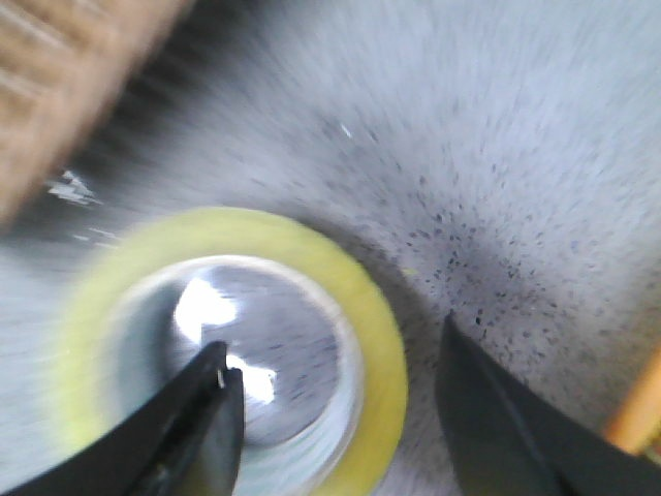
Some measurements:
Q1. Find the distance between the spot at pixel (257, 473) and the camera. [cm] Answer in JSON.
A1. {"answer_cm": 19.8}

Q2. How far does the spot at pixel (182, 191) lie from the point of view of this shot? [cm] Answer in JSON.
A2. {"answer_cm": 20.3}

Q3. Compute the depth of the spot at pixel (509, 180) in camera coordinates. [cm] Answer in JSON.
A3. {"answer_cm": 21.0}

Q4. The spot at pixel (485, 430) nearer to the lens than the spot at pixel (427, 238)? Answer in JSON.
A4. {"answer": true}

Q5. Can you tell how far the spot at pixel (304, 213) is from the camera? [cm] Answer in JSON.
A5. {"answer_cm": 20.6}

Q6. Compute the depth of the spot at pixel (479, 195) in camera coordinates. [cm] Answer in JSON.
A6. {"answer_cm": 21.0}

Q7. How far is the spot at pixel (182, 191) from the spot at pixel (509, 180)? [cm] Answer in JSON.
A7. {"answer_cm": 13.3}

